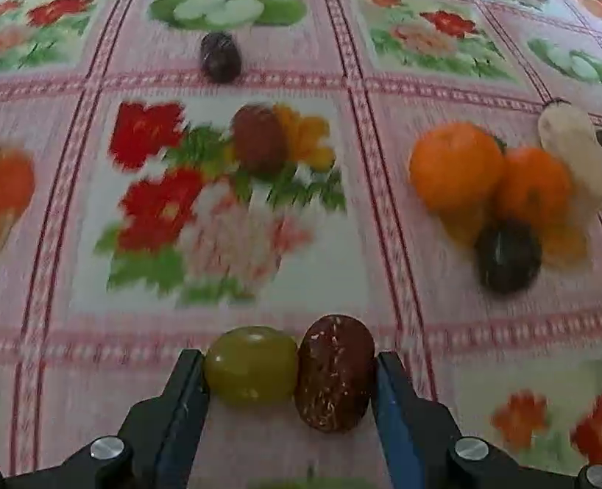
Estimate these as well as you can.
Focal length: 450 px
Looking at the point at [4, 76] and the point at [4, 156], the one further back is the point at [4, 76].
The point at [83, 99] appears at a camera distance of 18 cm.
Seen from the camera, the point at [212, 311] lies at a depth of 14 cm.
The range from the camera to the point at [397, 184] is 18 cm.
The point at [328, 39] appears at a camera distance of 22 cm.
